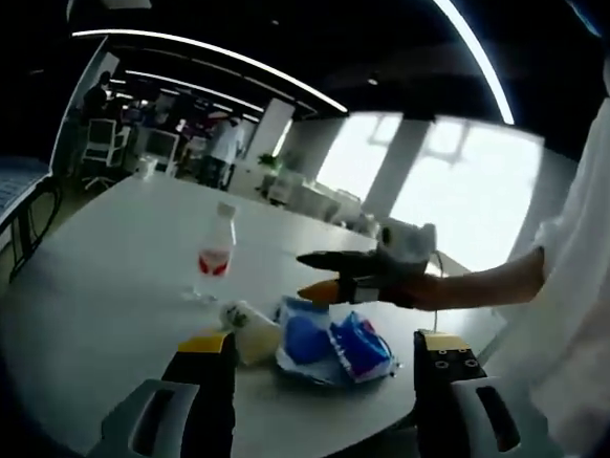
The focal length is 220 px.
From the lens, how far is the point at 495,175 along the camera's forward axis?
182.6cm

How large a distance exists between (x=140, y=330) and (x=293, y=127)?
22.297ft

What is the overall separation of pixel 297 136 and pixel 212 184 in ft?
12.933

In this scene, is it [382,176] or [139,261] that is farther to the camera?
[382,176]

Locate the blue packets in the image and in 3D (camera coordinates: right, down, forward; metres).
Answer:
(335, 345), at (0.052, 0.203, 0.349)

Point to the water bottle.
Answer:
(215, 251)

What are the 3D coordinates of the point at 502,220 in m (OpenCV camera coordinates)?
(2.118, -0.129, 1.694)

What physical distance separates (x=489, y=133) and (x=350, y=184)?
2520mm

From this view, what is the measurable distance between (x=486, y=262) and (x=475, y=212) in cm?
59.9

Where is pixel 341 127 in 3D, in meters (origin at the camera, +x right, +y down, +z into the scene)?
(0.767, -2.245, 4.495)

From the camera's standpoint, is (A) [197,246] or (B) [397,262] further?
(A) [197,246]

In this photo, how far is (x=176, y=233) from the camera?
517 mm

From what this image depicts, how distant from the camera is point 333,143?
179.82 inches

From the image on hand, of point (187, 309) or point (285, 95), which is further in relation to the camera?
point (285, 95)

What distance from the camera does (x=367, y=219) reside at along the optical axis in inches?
97.54

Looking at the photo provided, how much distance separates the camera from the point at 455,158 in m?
2.316

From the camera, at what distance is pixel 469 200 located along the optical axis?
208.7 cm

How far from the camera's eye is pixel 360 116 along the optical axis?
161.16 inches

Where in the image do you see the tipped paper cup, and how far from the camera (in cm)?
(251, 329), 26.4 cm

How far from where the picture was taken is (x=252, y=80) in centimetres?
439.2
